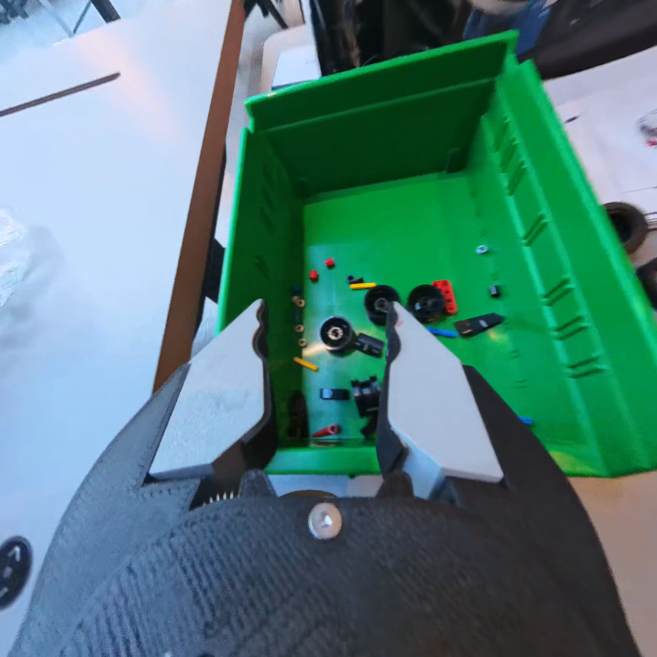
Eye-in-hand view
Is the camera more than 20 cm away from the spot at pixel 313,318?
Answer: Yes
